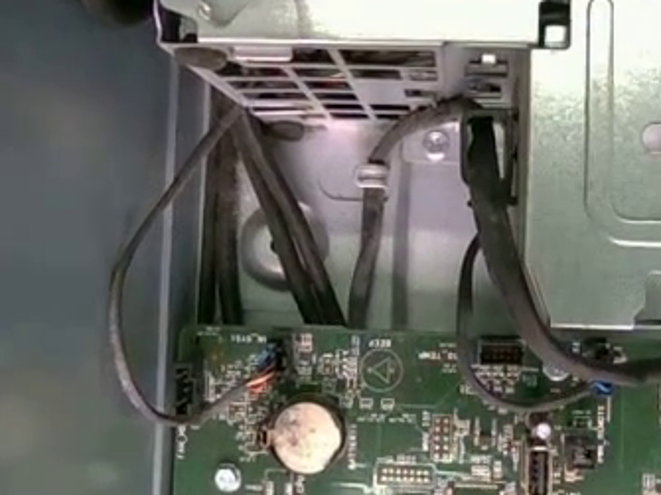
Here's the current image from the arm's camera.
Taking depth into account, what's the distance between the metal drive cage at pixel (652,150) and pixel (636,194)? 0.009 meters.
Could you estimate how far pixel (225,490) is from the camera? 0.234 meters.
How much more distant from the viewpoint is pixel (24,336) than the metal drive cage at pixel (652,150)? 0.023 meters.
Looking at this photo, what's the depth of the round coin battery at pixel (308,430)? 0.224 meters.
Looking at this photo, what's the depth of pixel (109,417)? 0.201 meters.
